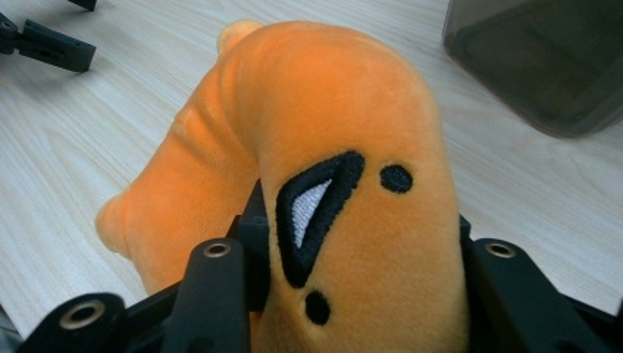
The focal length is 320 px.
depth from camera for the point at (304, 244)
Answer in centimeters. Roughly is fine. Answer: 7 centimeters
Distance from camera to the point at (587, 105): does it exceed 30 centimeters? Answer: No
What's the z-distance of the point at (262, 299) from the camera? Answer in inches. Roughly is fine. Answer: 3 inches
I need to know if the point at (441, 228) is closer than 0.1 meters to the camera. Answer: Yes
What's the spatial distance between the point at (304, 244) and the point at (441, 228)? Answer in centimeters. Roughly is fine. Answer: 3 centimeters
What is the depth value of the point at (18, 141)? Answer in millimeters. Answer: 212 millimeters
